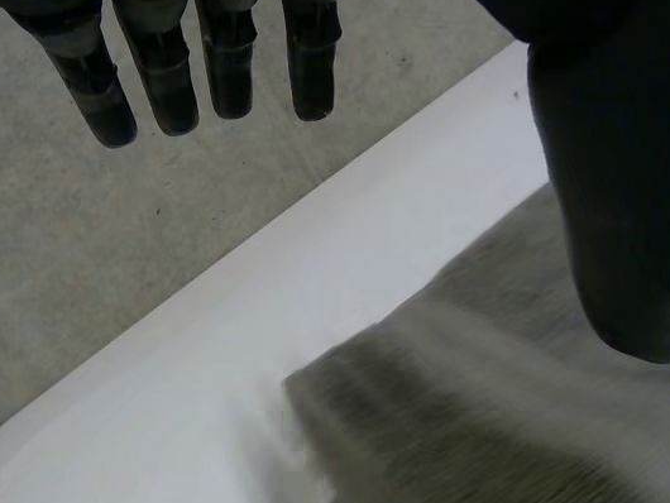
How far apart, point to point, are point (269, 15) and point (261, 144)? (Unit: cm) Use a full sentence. Measured in 3D, the distance from point (269, 15) to point (261, 144) is 16.8 cm.
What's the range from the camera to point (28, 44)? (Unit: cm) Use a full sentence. Point (28, 44) lies at roughly 55.8 cm from the camera.
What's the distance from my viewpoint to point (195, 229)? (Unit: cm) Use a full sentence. Measured from the camera, point (195, 229) is 66.6 cm away.
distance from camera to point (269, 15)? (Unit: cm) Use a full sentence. In this image, the depth of point (269, 15) is roughly 66.6 cm.
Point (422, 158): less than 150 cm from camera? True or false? True
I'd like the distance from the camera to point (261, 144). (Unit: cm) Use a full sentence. Point (261, 144) lies at roughly 68.6 cm from the camera.
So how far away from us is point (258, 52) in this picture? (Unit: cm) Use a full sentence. From the lens, point (258, 52) is about 66.7 cm away.
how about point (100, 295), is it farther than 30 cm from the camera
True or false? True
